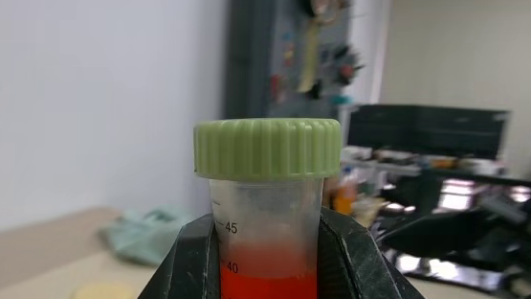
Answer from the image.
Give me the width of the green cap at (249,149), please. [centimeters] Best guess: 1.2 cm.
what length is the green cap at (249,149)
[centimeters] That's around 3.1 cm.
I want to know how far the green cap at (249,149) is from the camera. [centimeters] The camera is 7.3 cm from the green cap at (249,149).
